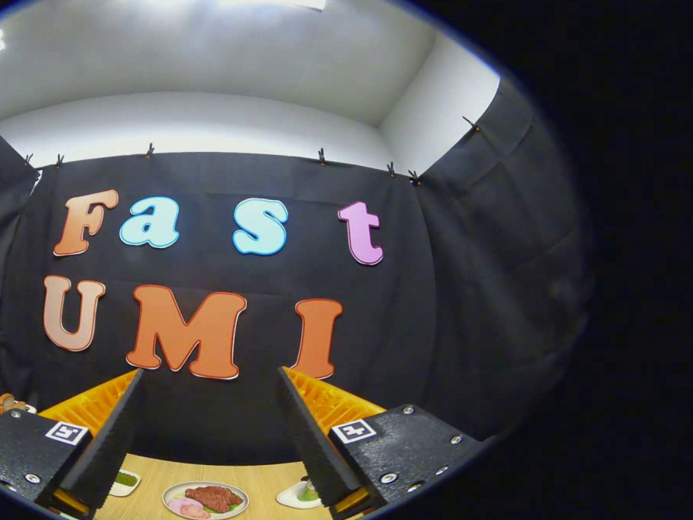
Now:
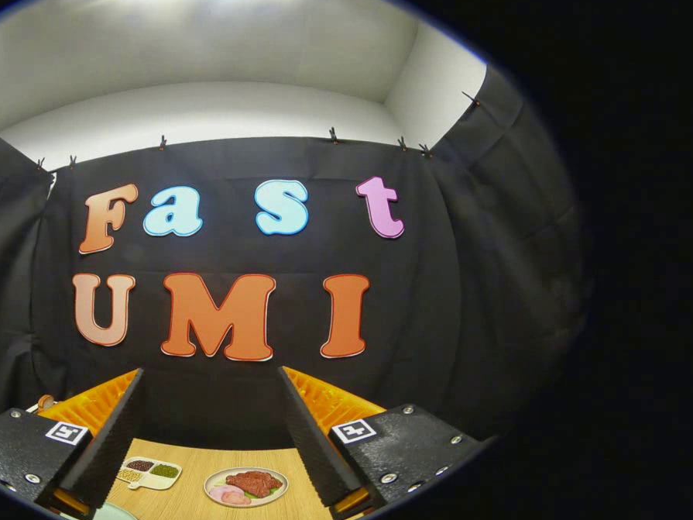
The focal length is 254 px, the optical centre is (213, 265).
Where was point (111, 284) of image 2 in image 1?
[81, 289]
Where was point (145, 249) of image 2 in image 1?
[118, 258]
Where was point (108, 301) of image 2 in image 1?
[77, 306]
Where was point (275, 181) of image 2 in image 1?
[256, 200]
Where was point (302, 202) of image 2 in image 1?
[281, 223]
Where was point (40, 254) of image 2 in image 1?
[15, 252]
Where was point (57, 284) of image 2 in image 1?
[29, 284]
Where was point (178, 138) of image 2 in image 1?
[165, 147]
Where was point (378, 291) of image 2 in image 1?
[350, 317]
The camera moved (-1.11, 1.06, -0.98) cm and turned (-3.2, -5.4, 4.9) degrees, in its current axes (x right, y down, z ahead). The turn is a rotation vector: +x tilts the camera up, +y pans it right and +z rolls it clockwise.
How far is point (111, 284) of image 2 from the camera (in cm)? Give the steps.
Same point in image 1: (81, 289)
Lens distortion: too large to triangulate
Depth ≈ 86.8 cm
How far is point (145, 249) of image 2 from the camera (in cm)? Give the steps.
Same point in image 1: (118, 258)
Lens distortion: small
With the camera's turn undone = (118, 258) rotated by (3.2, 5.4, -4.9) degrees = (143, 251)
Shift in x = 143 - 145 = -2 px, too small to triangulate
Depth ≈ 87.3 cm
